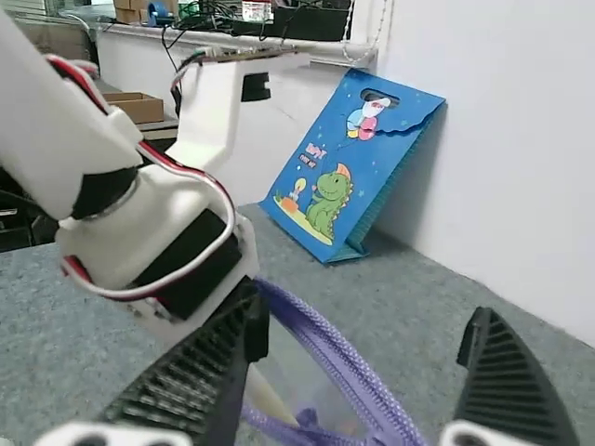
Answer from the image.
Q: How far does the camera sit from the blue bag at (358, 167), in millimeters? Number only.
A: 574
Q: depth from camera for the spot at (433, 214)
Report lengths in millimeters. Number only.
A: 577
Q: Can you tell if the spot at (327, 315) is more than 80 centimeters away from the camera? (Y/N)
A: N.
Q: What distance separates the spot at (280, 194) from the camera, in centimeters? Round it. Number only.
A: 66
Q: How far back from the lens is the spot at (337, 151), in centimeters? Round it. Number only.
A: 60
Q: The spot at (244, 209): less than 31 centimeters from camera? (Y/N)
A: N.
